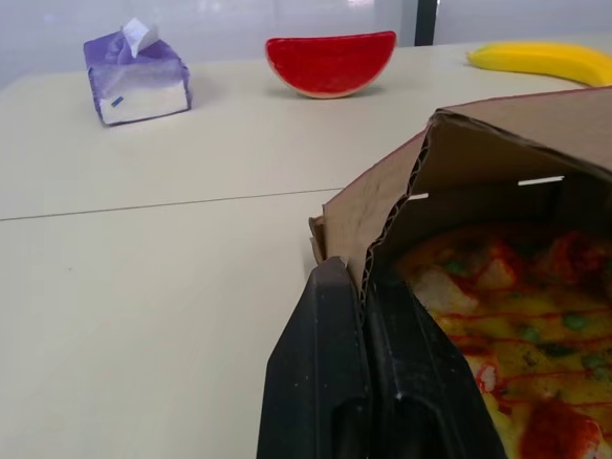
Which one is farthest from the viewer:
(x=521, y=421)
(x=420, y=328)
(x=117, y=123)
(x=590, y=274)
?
(x=117, y=123)

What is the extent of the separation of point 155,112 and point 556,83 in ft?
1.550

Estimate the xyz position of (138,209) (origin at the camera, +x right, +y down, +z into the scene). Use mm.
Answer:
(-127, -15, 314)

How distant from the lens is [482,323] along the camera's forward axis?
18.4cm

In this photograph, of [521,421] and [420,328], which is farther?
[521,421]

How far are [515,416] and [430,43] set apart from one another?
0.827m

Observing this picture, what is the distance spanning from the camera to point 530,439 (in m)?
0.149

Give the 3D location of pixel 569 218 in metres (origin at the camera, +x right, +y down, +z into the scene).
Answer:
(0.143, -0.006, 0.219)

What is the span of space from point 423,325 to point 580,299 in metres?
0.174

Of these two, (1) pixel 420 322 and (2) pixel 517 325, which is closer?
(1) pixel 420 322

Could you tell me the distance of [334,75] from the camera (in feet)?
1.519

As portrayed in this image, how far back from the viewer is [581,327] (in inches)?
7.25

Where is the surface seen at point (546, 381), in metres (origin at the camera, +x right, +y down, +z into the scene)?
(0.098, 0.062, 0.164)

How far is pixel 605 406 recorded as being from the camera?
15.8 centimetres

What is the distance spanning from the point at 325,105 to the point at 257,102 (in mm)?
81

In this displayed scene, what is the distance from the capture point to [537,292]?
19.7 centimetres

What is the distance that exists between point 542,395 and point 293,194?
0.688 feet

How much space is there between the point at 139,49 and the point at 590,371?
493 millimetres

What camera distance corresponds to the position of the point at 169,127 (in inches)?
17.25

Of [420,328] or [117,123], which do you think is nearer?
[420,328]

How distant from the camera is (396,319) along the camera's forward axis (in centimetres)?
6.9

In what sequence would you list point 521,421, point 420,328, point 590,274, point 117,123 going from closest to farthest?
1. point 420,328
2. point 521,421
3. point 590,274
4. point 117,123

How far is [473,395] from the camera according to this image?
6.0cm
